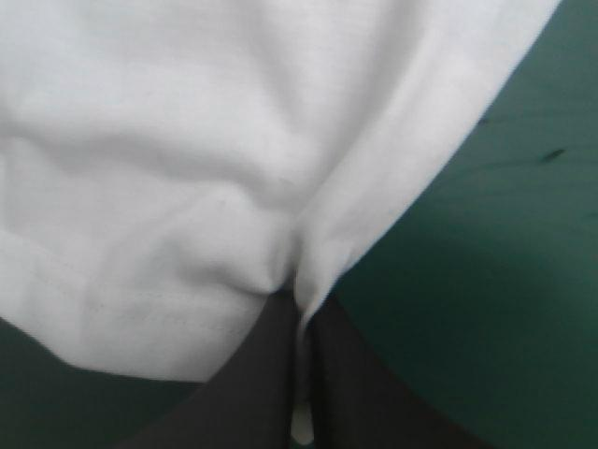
how far between point (348, 116) and point (198, 367)
(Unit: cm) Just the number.
=> 7.4
Compute the depth of point (348, 116) in camera coordinates. (Unit: cm) Just the number.
=> 10.4
At what distance from the camera does point (198, 367) appear? (Unit: cm) Just the number.
=> 12.0
